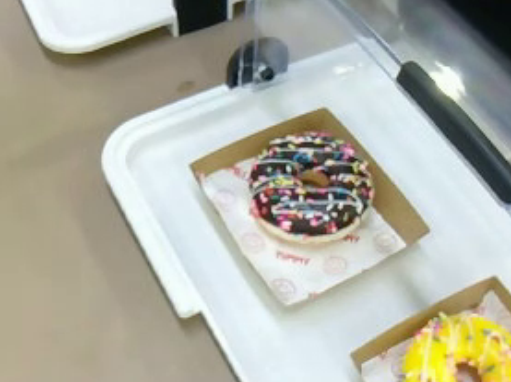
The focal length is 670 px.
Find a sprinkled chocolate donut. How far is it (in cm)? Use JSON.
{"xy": [308, 181], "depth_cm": 49.2}
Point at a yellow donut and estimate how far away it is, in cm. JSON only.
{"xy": [469, 340], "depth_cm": 43.0}
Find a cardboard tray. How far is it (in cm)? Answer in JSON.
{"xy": [469, 298], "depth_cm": 45.9}
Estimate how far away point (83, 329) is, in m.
0.467
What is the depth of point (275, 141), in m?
0.525
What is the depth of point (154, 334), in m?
0.468
